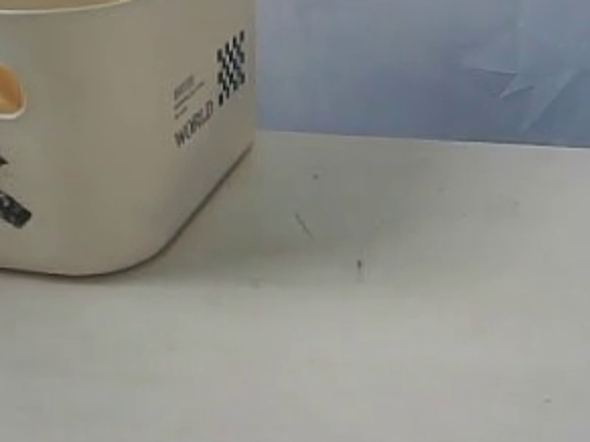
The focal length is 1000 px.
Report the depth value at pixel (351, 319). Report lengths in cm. 49.0 centimetres
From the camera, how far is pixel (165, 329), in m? 0.488 metres
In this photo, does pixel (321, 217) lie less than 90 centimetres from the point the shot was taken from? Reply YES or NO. YES
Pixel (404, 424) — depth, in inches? 16.4 inches
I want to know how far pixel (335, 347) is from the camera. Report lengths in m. 0.468 metres
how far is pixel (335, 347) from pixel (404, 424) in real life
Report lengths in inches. 2.5 inches
